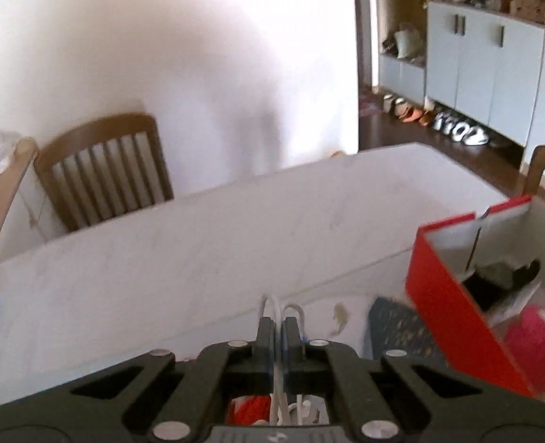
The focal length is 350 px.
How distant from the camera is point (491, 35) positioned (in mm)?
1703

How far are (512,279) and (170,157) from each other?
1.194 metres

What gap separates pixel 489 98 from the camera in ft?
6.377

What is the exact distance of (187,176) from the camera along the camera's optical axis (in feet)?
4.454

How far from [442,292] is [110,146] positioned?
1.124 metres

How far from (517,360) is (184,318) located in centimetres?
40.0

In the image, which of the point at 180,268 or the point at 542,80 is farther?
the point at 542,80

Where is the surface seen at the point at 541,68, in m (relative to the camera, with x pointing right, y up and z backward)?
(1.525, 0.904, -1.452)

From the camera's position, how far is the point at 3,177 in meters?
0.862

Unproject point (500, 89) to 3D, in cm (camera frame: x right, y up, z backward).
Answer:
(145.0, 86.5, -182.4)

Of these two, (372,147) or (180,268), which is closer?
(180,268)

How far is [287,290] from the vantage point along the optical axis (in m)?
0.463

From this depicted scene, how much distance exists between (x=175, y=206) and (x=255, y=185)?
15.6 cm

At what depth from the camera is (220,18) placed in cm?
107.2

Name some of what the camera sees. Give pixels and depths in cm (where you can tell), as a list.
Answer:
- white bench [166, 267]: 52.2 cm
- white cable [278, 309]

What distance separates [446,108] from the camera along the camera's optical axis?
246.2cm

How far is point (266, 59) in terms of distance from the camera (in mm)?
1220

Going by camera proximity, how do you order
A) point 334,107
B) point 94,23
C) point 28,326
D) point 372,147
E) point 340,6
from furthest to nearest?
point 372,147
point 334,107
point 340,6
point 94,23
point 28,326
